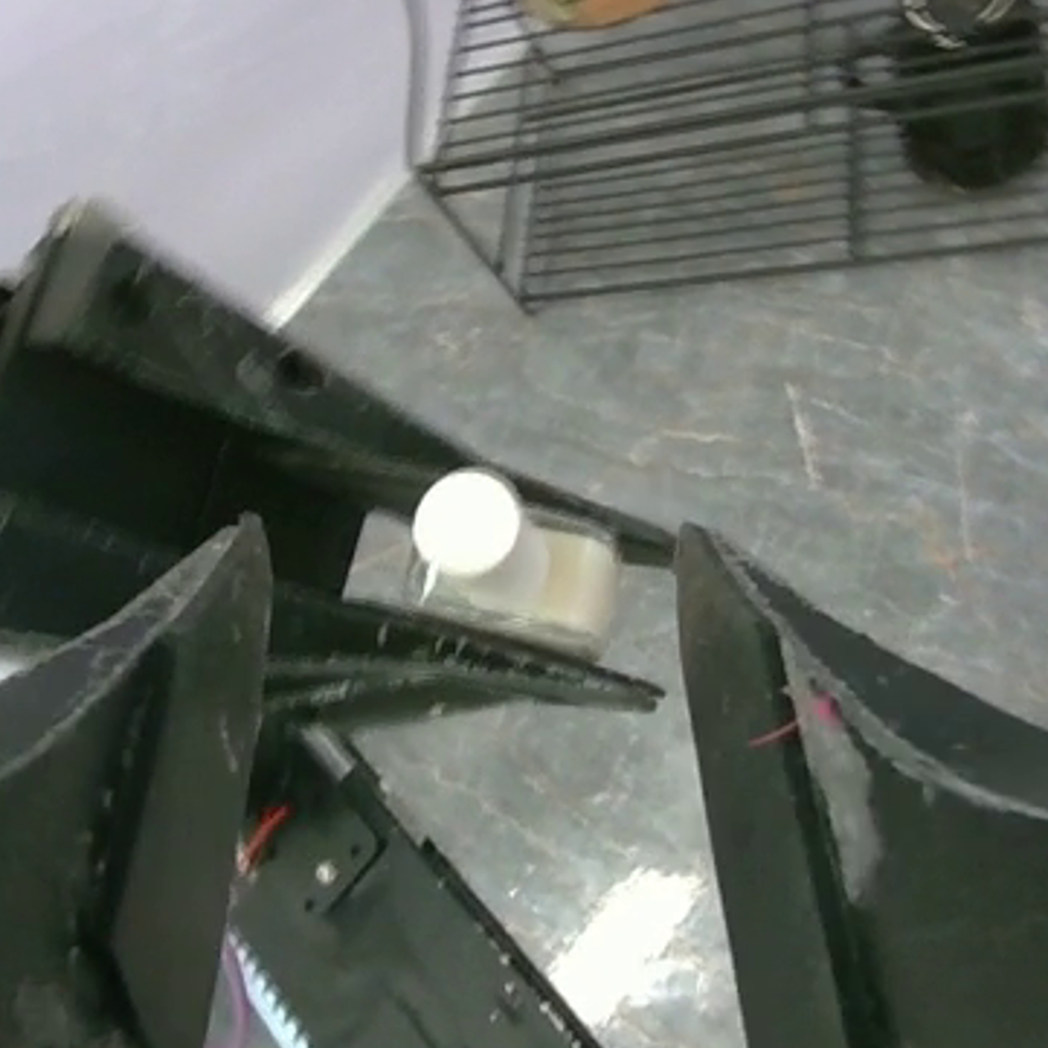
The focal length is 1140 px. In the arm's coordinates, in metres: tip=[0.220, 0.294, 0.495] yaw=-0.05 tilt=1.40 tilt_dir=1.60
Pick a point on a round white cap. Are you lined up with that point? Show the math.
Round white cap: pixel (471, 518)
Going straight down, the gripper lands at: (920, 897)
Error right in the image ≈ -0.006 m
Error up in the image ≈ 0.011 m
Image right, in the arm's axes = (cos(yaw), sin(yaw)) = (cos(-0.05), sin(-0.05)) = (0.999, -0.050)
Image up, in the arm's axes = (-sin(yaw), cos(yaw)) = (0.050, 0.999)
Move = error right · image right + error up · image up = -0.006 · (0.999, -0.050) + 0.011 · (0.050, 0.999) = (-0.005, 0.011) m
New position = tip + move = (0.220, 0.294) + (-0.005, 0.011) = (0.215, 0.305) m
Distance to move = √((-0.005)² + 0.011²) = 0.012 m
Lined up (within 0.02 m)? 0.012 < 0.02, so yes
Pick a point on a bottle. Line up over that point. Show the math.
Bottle: pixel (503, 564)
Going straight down, the gripper lands at: (920, 897)
Error right in the image ≈ -0.004 m
Error up in the image ≈ 0.006 m
Image right, in the arm's axes = (cos(yaw), sin(yaw)) = (cos(-0.05), sin(-0.05)) = (0.999, -0.050)
Image up, in the arm's axes = (-sin(yaw), cos(yaw)) = (0.050, 0.999)
Move = error right · image right + error up · image up = -0.004 · (0.999, -0.050) + 0.006 · (0.050, 0.999) = (-0.004, 0.006) m
New position = tip + move = (0.220, 0.294) + (-0.004, 0.006) = (0.216, 0.300) m
Distance to move = √((-0.004)² + 0.006²) = 0.007 m
Lined up to begin with (within 0.02 m)? 0.007 < 0.02, so yes
